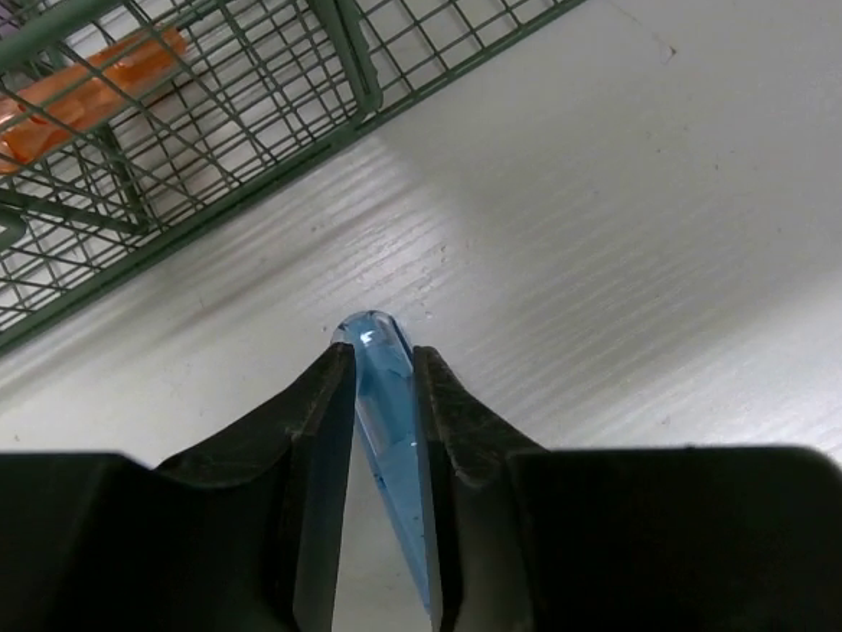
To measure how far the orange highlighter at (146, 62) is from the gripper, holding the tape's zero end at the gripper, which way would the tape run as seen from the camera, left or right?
left
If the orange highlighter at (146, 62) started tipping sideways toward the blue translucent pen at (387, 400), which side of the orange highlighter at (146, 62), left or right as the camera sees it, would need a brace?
right
